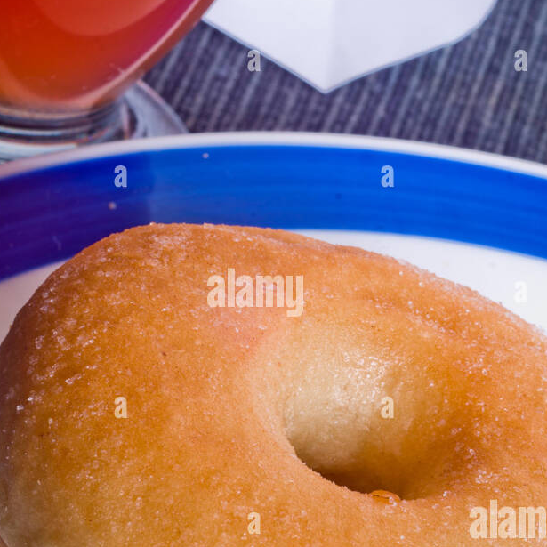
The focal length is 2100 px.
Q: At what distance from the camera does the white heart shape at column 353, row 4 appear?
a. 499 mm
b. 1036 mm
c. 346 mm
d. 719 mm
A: c.
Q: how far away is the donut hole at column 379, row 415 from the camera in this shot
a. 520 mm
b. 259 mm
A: b.
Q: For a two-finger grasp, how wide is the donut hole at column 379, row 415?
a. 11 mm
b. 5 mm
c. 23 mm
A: c.
